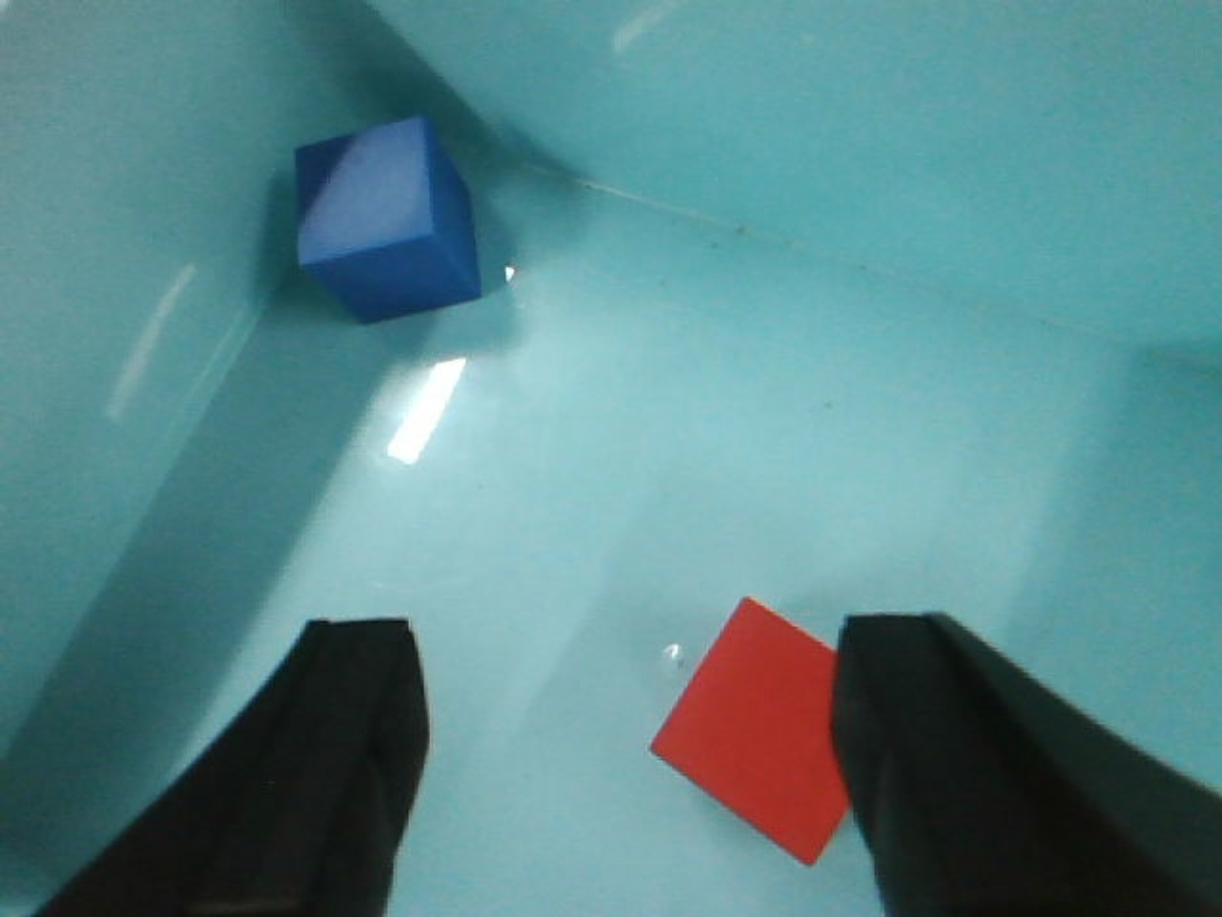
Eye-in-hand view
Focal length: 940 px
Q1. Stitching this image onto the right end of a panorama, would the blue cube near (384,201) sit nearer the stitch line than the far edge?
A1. yes

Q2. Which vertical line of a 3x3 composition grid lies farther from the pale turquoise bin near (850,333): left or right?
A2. left

